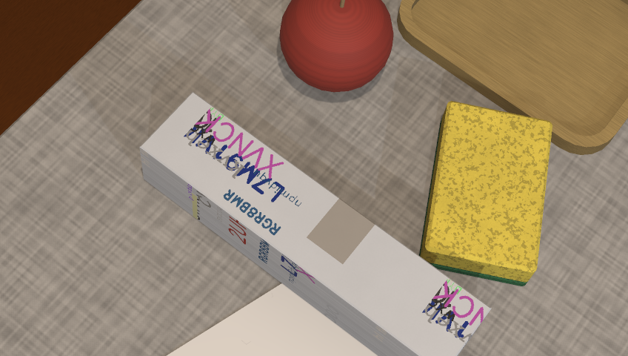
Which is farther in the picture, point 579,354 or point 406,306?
point 579,354

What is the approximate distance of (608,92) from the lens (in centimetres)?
70.5

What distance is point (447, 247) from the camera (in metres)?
0.626

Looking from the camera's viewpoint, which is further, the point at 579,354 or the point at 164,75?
the point at 164,75

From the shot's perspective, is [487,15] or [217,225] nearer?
[217,225]

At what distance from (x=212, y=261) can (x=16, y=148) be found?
0.135 metres

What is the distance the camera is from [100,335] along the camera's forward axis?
2.019 ft

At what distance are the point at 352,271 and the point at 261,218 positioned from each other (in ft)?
0.186

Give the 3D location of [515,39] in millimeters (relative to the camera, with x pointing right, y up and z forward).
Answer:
(129, 88, 716)

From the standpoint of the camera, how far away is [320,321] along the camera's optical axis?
62.8 centimetres

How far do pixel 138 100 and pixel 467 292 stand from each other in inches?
9.14

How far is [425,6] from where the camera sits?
2.366ft

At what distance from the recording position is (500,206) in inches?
25.18

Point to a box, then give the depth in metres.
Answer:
(307, 236), 0.602 metres

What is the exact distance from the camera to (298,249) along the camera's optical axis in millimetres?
599

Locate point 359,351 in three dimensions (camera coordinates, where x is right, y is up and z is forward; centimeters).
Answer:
(2.5, -9.6, 62.2)

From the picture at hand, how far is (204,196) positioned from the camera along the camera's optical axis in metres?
0.610

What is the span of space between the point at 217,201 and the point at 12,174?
0.132 m
